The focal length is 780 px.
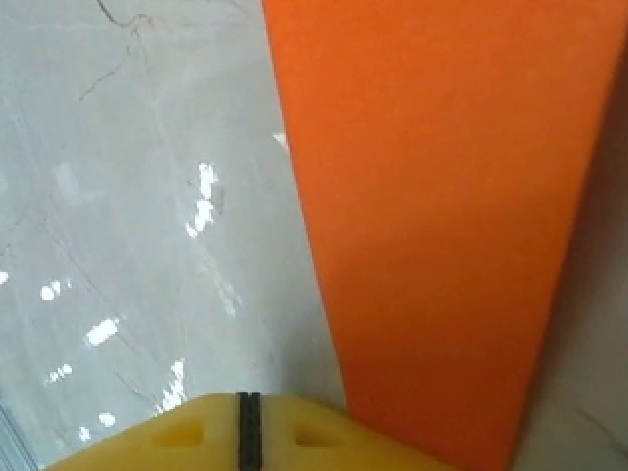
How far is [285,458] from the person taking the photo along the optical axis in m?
0.077

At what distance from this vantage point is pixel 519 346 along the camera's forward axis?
2.54 inches

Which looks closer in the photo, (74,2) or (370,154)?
(370,154)

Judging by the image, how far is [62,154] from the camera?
0.403 ft

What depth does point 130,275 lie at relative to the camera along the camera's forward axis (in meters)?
0.120

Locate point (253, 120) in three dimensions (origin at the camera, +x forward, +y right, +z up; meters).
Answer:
(0.080, -0.006, 0.012)

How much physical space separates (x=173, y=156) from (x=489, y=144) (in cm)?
4.8

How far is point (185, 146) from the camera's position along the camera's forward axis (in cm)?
9.2

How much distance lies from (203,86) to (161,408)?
66mm

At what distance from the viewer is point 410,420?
3.10 inches

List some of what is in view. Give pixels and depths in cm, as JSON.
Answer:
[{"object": "paper strip", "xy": [470, 22], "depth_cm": 5.5}]

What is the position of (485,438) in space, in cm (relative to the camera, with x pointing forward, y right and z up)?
(7.2, 1.5, -1.7)

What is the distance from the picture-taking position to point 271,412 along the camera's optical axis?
0.284ft

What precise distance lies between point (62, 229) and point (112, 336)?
0.068 ft

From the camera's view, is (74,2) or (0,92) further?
(0,92)

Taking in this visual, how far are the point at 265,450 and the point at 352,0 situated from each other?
4.3 cm

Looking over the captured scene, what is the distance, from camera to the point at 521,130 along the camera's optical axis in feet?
0.182

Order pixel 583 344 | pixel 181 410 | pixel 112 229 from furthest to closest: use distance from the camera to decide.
pixel 112 229 → pixel 181 410 → pixel 583 344
